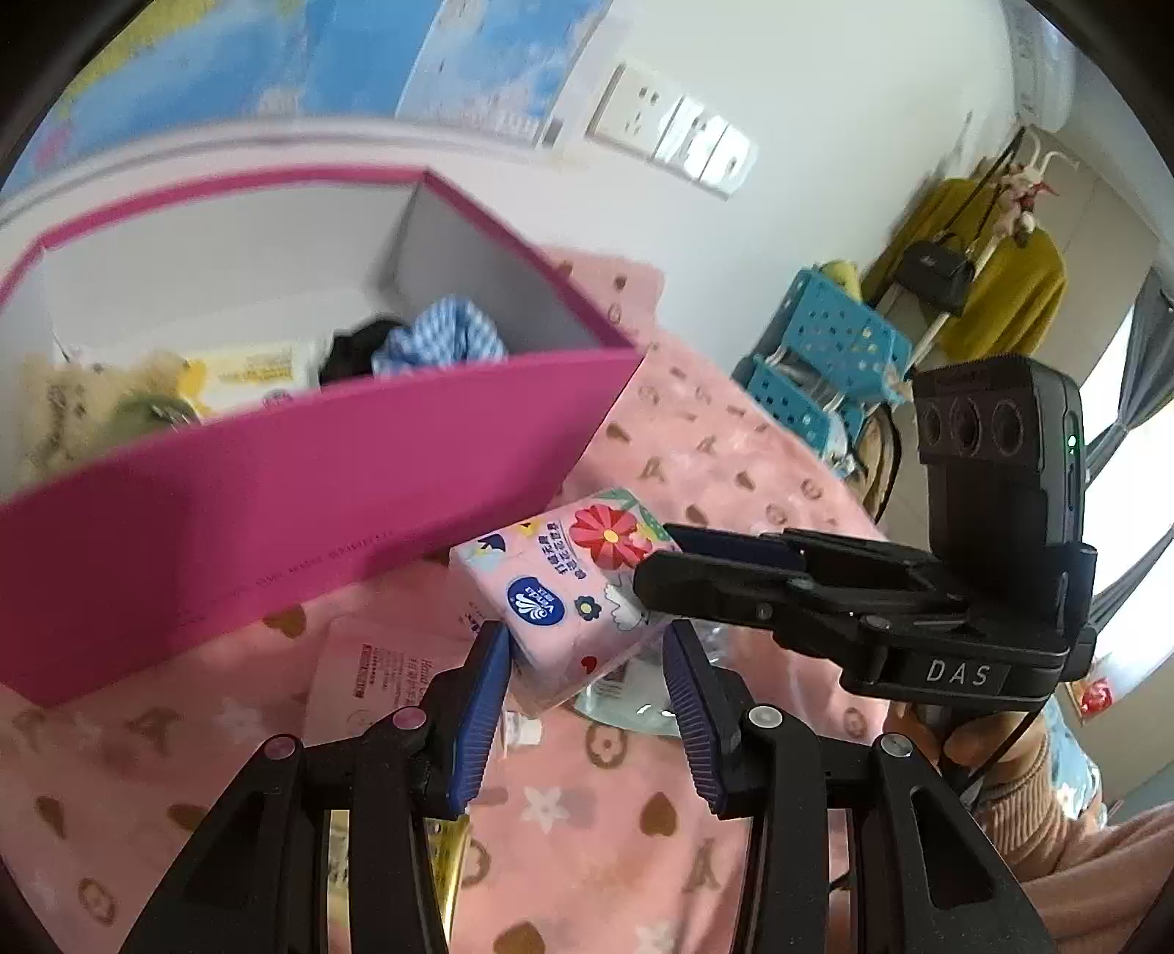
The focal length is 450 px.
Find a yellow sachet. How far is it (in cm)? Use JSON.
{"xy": [440, 858], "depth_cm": 10.2}
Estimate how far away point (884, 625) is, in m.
0.092
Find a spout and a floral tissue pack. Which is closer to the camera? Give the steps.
Spout: pixel (524, 732), depth ≈ 15.7 cm
Floral tissue pack: pixel (579, 594), depth ≈ 13.2 cm
Compare the depths: 13.2 < 15.7
Closer to the camera: floral tissue pack
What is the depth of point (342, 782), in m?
0.061
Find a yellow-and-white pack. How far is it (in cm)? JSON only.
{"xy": [249, 366], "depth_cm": 18.9}
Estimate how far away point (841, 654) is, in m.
0.096
